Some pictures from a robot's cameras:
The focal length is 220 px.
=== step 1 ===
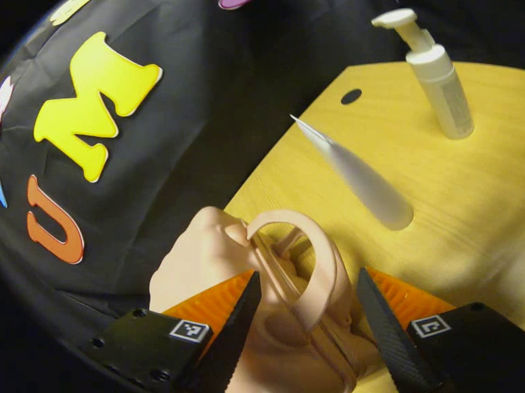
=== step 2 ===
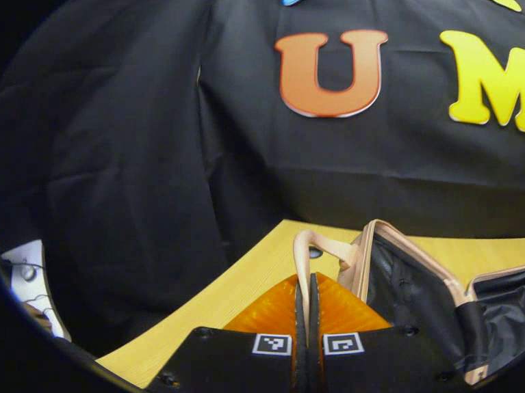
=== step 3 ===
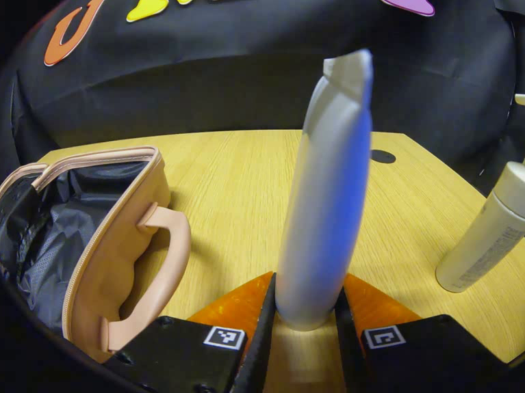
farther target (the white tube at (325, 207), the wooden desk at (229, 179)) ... the wooden desk
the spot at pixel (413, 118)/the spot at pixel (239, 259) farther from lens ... the spot at pixel (413, 118)
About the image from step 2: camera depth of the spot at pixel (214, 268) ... 65 centimeters
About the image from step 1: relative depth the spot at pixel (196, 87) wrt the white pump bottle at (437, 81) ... 27 centimeters
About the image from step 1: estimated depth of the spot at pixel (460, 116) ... 15 centimeters
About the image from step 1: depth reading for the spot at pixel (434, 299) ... 7 centimeters
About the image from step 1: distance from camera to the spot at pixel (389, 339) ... 6 centimeters
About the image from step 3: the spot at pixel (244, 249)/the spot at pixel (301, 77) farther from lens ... the spot at pixel (301, 77)
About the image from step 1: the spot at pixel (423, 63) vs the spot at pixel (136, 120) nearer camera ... the spot at pixel (423, 63)
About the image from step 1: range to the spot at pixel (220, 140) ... 48 centimeters
